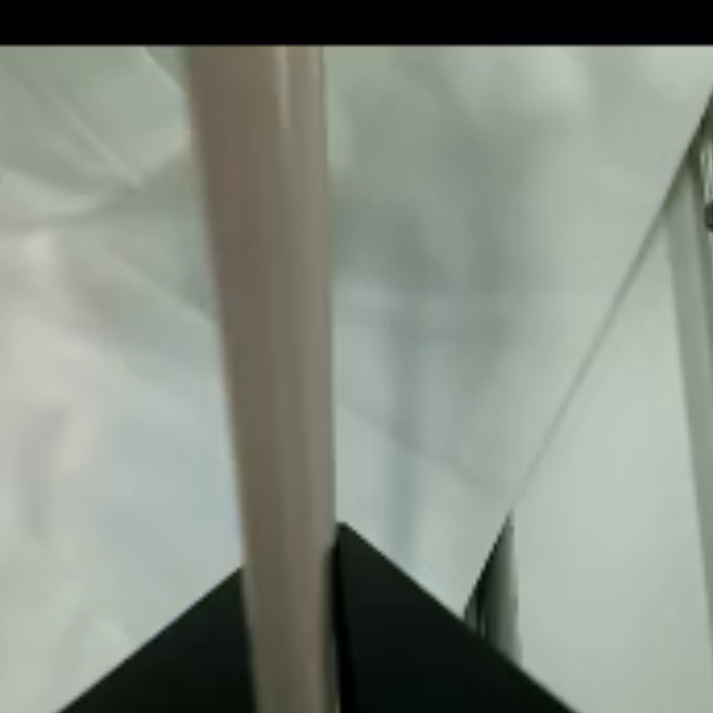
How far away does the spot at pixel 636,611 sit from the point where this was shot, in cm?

about 27.3 cm

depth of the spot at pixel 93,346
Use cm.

about 24.1 cm

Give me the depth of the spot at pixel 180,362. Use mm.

about 248 mm

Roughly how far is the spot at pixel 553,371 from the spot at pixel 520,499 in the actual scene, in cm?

about 3.9 cm

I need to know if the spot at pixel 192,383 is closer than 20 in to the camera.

yes

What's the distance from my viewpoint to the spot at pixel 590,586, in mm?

about 270 mm

